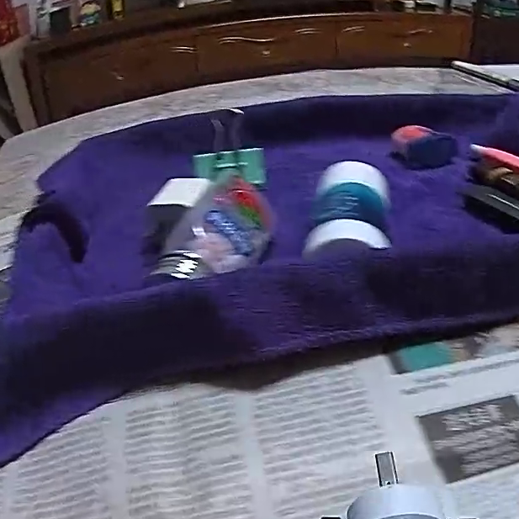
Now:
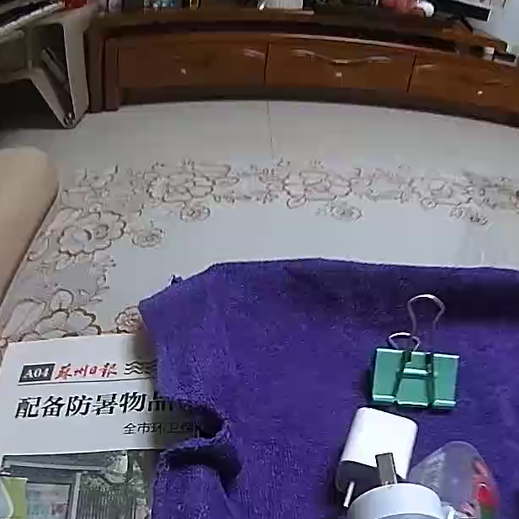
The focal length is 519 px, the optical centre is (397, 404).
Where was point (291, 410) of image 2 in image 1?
[134, 211]
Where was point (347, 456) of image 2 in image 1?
[153, 204]
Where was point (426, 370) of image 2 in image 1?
[235, 162]
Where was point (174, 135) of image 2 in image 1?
hidden
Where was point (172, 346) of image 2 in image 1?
[42, 182]
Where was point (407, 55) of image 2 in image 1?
[329, 22]
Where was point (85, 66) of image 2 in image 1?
[28, 92]
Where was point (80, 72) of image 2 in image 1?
[24, 99]
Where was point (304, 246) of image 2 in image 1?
hidden
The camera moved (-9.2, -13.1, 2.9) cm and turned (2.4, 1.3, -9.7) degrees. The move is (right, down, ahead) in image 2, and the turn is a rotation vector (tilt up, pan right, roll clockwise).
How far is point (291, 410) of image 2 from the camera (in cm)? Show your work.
Same point in image 1: (134, 211)
Lens distortion: too large to triangulate
Depth by eye ~ 23.7 cm
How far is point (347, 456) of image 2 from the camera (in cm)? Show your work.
Same point in image 1: (153, 204)
Lens distortion: too large to triangulate
Depth by eye ~ 19.8 cm
